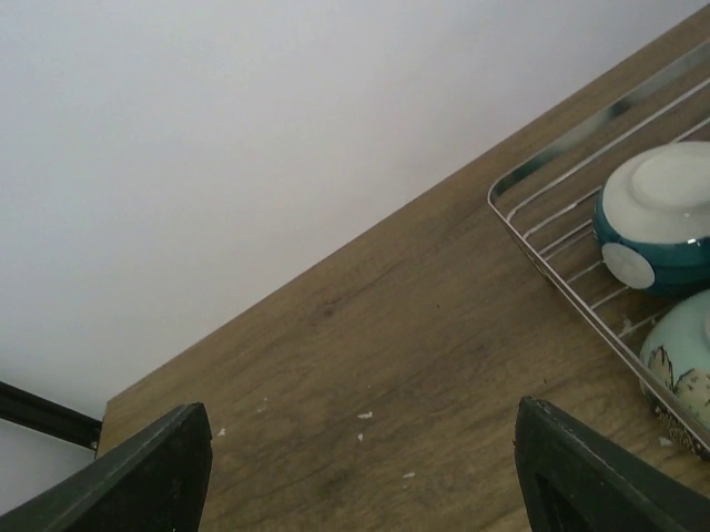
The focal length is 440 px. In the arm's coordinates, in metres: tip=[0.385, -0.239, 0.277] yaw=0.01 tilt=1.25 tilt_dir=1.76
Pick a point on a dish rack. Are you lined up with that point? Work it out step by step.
Dish rack: pixel (544, 198)
Spot straight below the gripper: below the picture
Error right in the picture: about 0.084 m
Error up in the picture: about 0.325 m
Picture right, in the arm's axes = (cos(yaw), sin(yaw)) = (cos(0.01), sin(0.01)) = (1.000, 0.010)
Picture up, in the arm's axes = (-sin(yaw), cos(yaw)) = (-0.010, 1.000)
Move = error right * picture right + error up * picture up = 0.084 * (1.000, 0.010) + 0.325 * (-0.010, 1.000) = (0.081, 0.326) m
Goal = tip + move = (0.385, -0.239) + (0.081, 0.326) = (0.466, 0.087) m
Distance to move = sqrt(0.081^2 + 0.326^2) = 0.336 m
Lined up (within 0.02 m)? 0.336 >= 0.02, so no
